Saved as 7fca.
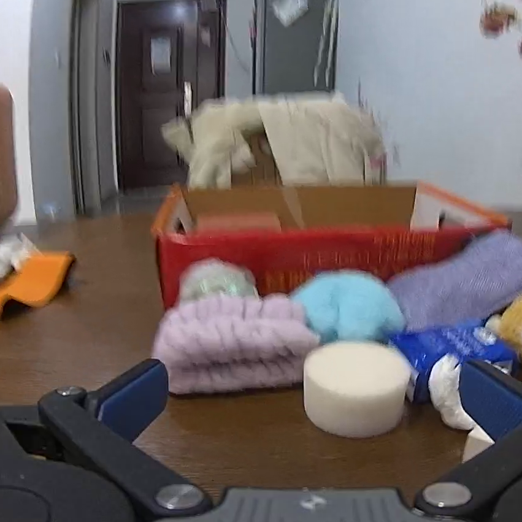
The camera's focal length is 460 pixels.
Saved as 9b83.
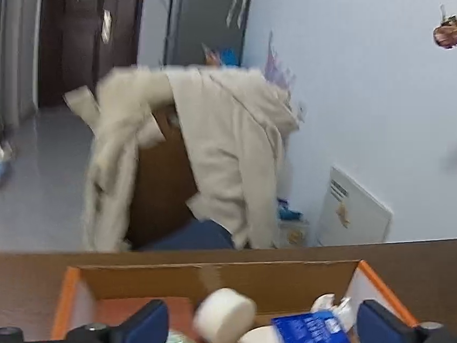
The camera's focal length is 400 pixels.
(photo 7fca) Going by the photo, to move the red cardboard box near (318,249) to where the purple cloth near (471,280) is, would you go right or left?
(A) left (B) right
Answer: B
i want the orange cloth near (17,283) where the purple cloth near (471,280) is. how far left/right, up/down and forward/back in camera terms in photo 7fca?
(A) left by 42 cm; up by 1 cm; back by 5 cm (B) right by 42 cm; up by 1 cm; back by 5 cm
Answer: B
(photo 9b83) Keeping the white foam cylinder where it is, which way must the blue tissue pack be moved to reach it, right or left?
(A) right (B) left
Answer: B
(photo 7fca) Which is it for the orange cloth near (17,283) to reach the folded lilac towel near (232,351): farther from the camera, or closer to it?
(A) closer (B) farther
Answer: A
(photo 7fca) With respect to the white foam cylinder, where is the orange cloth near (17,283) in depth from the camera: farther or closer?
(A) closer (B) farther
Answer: B
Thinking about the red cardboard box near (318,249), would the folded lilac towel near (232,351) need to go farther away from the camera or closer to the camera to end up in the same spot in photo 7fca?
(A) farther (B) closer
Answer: A
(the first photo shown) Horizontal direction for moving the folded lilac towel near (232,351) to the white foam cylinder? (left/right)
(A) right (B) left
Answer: A
